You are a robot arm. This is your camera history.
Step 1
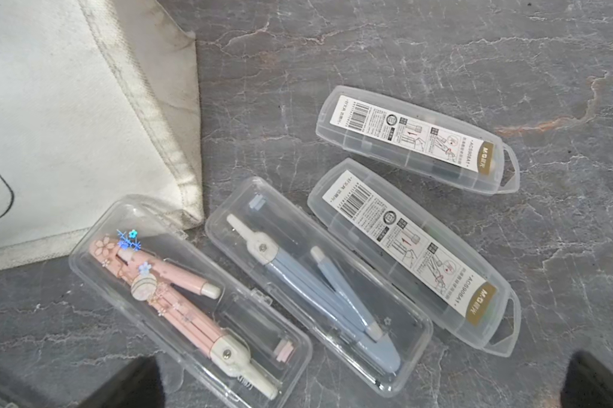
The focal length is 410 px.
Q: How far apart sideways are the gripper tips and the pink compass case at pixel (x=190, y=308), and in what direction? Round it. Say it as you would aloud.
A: nine centimetres left
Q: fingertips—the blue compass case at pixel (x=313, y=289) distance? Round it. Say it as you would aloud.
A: fourteen centimetres
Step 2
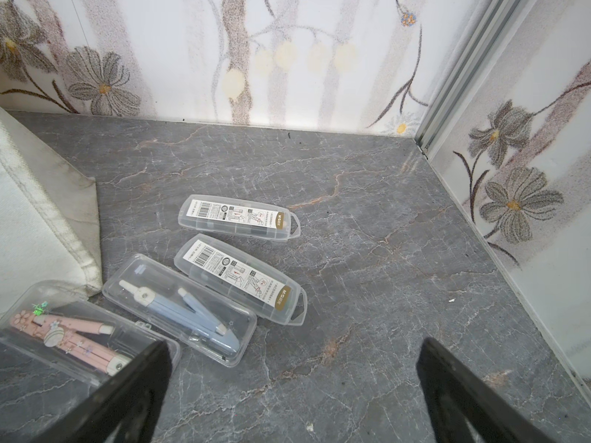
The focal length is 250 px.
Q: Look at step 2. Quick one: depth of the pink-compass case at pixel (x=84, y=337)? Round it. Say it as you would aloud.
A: twenty centimetres
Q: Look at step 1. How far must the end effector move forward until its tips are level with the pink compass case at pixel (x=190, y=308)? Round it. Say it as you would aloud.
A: ten centimetres
